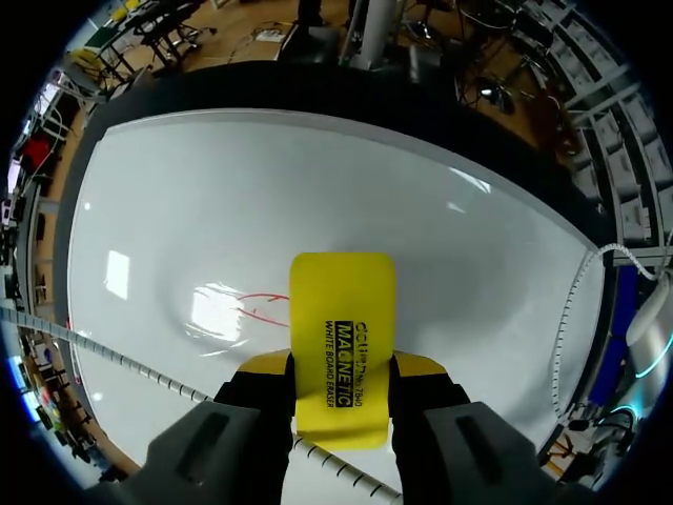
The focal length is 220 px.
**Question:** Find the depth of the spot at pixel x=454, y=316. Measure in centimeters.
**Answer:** 15.7 cm

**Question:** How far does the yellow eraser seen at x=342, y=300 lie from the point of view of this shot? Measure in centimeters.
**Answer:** 10.2 cm

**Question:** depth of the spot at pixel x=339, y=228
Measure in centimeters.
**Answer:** 15.4 cm

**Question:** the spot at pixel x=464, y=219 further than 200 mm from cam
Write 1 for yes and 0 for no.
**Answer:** 0

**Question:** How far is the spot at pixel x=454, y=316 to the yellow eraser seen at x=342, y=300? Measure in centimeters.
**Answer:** 10.9 cm

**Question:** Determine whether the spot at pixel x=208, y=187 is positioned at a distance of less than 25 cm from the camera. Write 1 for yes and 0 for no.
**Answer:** 1

